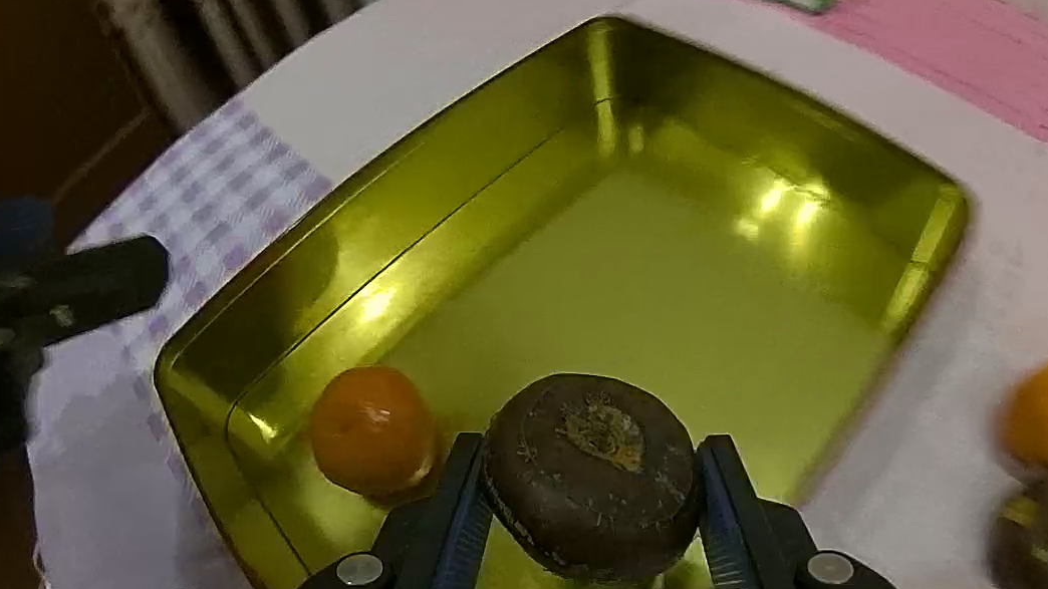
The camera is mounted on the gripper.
### Suppose a robot must pull the gold metal tin at column 940, row 236, not push it, so it ends up further off-centre in the image. Which side of the gold metal tin at column 940, row 236 should the gripper hold, right or left?
right

### Starting from the centre of the picture, which direction leads toward the gold metal tin at column 940, row 236, right or left?
right

